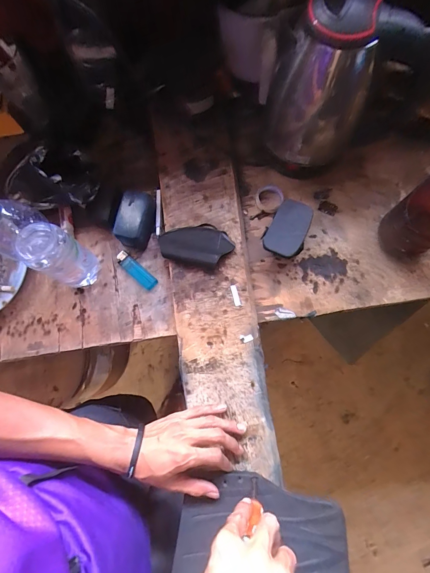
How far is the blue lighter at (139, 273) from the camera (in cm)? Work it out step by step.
Edges: (117, 254), (154, 287)
Actual span ≈ 8.3 cm
Apparent span = sqrt((154 - 117)^2 + (287 - 254)^2) = 50 px
Focal length ≈ 310 px
Distance = focal length * actual span / apparent span = 310 * 8.3 / 50 = 51.5 cm
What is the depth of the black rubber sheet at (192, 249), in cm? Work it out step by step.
Edges: (159, 237), (232, 251)
Actual span ≈ 12.1 cm
Apparent span = sqrt((232 - 159)^2 + (251 - 237)^2) = 74 px
Distance = focal length * actual span / apparent span = 310 * 12.1 / 74 = 50.7 cm
